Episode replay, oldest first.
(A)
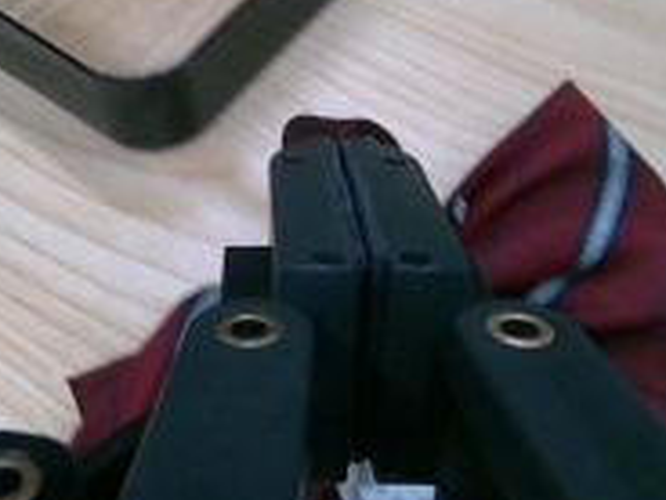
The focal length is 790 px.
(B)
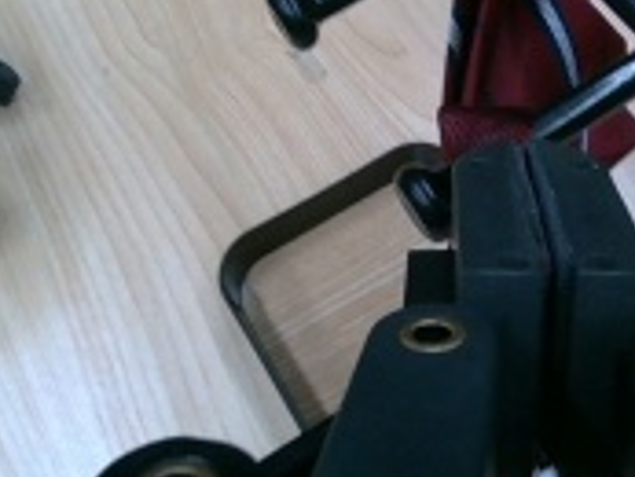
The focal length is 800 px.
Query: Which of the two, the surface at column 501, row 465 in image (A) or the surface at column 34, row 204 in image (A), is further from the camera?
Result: surface at column 34, row 204 in image (A)
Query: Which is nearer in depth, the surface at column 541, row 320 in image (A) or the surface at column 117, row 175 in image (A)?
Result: surface at column 541, row 320 in image (A)
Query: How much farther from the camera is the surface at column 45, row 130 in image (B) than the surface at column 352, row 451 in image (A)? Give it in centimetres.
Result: 28
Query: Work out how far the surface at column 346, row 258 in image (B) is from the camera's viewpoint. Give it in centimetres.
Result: 31
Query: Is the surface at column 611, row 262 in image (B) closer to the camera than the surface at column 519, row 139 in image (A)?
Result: yep
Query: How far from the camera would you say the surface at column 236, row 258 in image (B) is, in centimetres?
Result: 30
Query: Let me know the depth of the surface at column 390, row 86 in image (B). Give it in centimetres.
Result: 35
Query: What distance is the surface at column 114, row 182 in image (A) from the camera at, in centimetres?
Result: 20
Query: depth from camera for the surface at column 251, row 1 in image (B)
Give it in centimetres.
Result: 39
